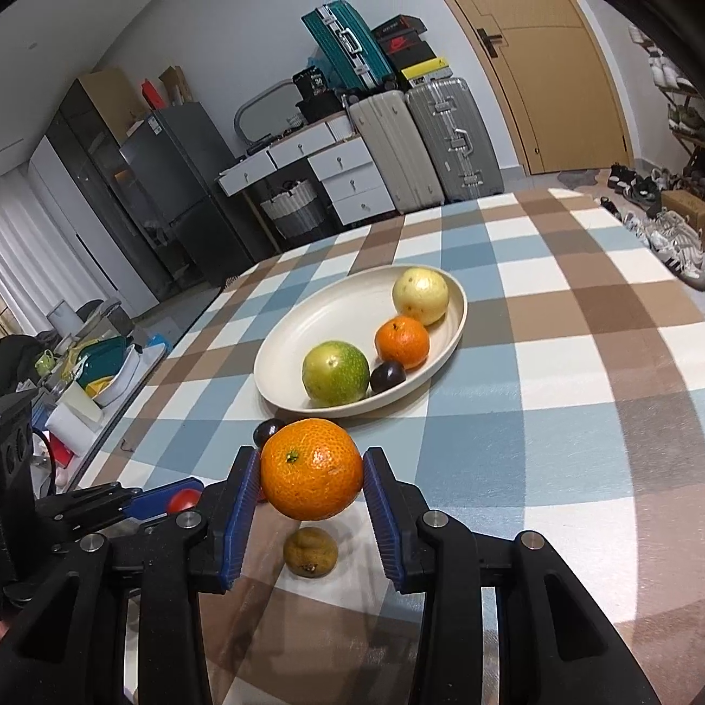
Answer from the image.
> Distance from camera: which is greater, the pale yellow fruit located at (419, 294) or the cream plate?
The cream plate
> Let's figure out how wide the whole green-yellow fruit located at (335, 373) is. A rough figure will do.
0.05 metres
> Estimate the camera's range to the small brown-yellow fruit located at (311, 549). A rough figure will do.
0.17 metres
